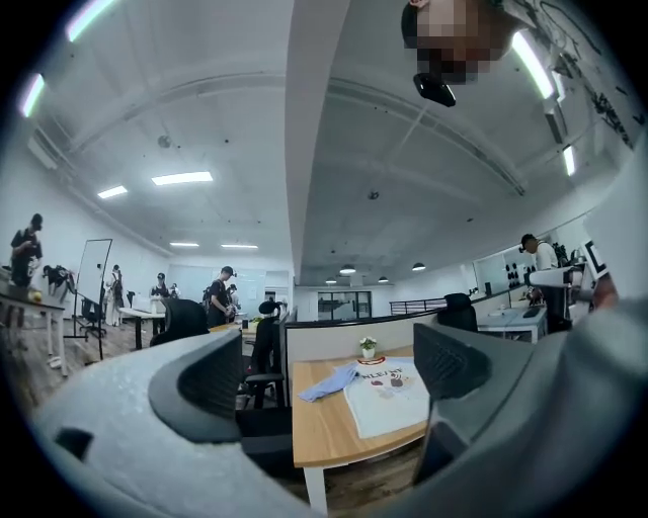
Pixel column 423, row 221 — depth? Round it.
14 ft
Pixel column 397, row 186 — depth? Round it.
10 ft
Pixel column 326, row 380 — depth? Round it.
2 ft
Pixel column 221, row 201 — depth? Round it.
12 ft
